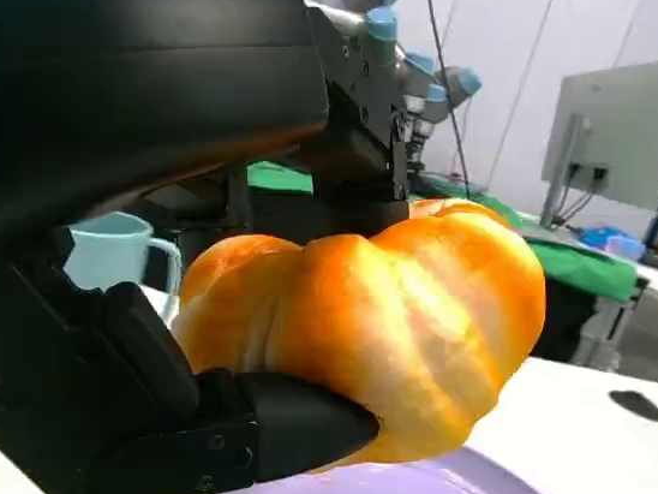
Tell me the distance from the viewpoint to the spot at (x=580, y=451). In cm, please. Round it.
39 centimetres
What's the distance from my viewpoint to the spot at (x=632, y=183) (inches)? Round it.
48 inches
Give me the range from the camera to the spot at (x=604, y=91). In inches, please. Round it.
52 inches
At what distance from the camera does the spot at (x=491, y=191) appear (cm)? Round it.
207 centimetres
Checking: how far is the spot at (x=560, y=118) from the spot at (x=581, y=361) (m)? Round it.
0.92 metres
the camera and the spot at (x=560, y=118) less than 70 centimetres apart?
No
